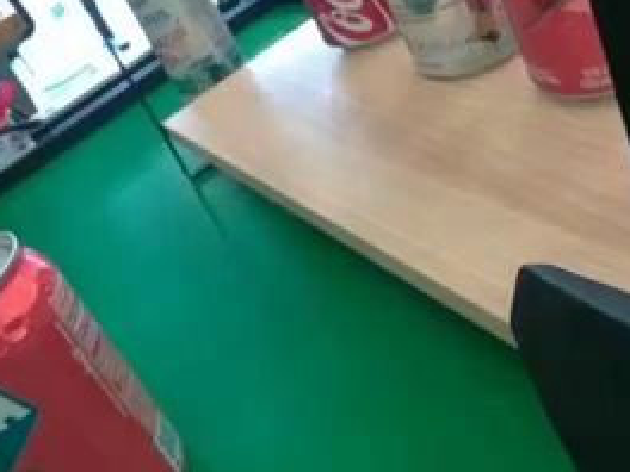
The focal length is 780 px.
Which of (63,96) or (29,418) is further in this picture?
(63,96)

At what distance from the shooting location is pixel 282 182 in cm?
38.4

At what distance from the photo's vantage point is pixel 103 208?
1.799 feet

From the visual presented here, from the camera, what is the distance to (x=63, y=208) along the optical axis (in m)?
0.581

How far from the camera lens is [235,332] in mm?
381

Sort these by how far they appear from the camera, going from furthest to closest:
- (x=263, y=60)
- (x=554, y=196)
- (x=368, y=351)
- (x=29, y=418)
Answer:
(x=263, y=60)
(x=368, y=351)
(x=554, y=196)
(x=29, y=418)

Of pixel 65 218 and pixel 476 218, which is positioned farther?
pixel 65 218

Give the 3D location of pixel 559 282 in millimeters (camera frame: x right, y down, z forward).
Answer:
(31, 6, 109)

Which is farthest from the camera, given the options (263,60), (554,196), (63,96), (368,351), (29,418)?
(63,96)

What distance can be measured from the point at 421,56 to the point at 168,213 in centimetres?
19.8

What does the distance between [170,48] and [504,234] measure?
0.341 m

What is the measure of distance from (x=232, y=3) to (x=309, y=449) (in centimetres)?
54.9

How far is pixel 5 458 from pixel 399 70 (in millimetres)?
276

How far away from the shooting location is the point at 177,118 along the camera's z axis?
51.1cm

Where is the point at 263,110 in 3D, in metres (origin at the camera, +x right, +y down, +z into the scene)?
(-0.032, -0.074, 0.457)

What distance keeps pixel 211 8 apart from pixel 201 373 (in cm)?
29.8

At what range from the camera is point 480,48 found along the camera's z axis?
0.373 meters

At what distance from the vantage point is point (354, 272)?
379 mm

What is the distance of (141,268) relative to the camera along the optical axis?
1.518ft

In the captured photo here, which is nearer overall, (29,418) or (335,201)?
(29,418)

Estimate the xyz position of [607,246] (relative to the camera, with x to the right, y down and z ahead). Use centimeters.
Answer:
(9.0, 0.3, 26.5)

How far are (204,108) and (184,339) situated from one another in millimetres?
176

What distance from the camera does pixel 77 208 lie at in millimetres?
570
